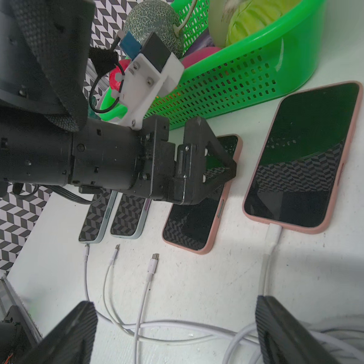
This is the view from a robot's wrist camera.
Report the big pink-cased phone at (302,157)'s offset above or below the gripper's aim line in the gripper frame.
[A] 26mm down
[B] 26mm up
B
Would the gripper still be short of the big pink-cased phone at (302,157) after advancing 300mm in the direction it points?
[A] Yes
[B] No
B
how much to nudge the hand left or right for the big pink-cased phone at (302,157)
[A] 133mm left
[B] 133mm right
B
